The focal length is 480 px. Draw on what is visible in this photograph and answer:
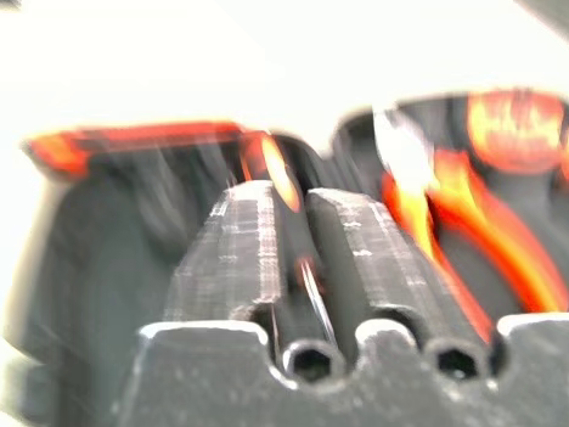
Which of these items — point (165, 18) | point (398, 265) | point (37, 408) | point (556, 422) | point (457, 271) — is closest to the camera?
point (556, 422)

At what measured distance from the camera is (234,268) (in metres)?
0.069

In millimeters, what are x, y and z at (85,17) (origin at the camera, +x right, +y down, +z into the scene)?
(-187, -185, 438)

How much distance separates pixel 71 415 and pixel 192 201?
0.111 meters

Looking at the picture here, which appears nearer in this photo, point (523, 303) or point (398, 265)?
point (398, 265)

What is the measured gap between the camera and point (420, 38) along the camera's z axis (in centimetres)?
37.0

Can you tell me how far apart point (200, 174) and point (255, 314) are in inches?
7.78

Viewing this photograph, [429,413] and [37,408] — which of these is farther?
[37,408]

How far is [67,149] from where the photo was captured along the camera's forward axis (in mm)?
285

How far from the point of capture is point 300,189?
246 millimetres

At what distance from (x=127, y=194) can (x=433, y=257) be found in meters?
0.157

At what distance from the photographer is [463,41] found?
14.19 inches

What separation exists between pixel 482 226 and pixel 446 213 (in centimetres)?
1.6

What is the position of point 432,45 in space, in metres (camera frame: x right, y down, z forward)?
(0.111, -0.126, 0.361)

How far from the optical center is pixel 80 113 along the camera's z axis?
1.106 ft

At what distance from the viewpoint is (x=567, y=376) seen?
0.054 metres

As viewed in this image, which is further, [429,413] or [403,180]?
[403,180]

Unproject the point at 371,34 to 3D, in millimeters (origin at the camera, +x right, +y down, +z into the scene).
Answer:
(69, -141, 378)

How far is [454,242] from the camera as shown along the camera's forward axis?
0.725ft

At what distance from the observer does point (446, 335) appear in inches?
2.63

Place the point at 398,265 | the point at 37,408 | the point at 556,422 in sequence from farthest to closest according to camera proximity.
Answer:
the point at 37,408 → the point at 398,265 → the point at 556,422

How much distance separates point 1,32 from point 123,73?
0.165 metres
